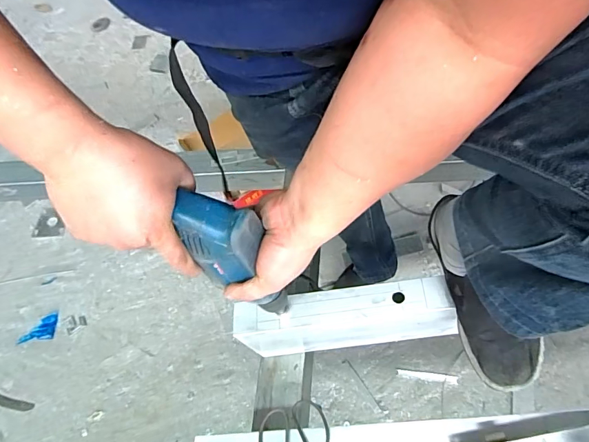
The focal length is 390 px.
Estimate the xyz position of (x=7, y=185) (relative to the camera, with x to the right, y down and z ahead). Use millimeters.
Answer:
(-778, -90, 1233)

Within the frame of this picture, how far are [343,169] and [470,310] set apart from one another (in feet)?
0.96

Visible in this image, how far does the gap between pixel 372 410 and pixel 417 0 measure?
993 mm

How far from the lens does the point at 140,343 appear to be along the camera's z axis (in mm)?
1240

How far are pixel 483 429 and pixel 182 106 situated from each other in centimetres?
162.6

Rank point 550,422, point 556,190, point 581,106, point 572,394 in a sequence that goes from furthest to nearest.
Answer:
point 572,394
point 550,422
point 556,190
point 581,106

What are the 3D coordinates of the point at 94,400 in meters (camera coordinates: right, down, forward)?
(-0.548, 0.510, 1.171)

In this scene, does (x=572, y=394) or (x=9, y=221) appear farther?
(x=9, y=221)

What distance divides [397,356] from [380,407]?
5.47 inches

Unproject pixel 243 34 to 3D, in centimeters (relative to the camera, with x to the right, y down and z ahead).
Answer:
(-3.1, -12.2, 27.7)

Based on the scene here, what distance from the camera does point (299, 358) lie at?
67.4cm

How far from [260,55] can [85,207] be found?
0.595ft

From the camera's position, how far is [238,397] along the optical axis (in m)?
1.08

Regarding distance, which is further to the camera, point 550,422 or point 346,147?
point 550,422

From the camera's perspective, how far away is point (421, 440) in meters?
0.55

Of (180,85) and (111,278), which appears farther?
(111,278)

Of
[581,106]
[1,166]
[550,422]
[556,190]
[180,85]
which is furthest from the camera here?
[1,166]

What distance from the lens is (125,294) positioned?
1337mm

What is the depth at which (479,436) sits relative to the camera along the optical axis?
0.50m

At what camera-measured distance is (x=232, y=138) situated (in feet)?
5.69

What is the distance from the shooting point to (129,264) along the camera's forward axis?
4.550 ft

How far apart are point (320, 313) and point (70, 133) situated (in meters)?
0.36

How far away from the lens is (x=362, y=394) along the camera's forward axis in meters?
1.00
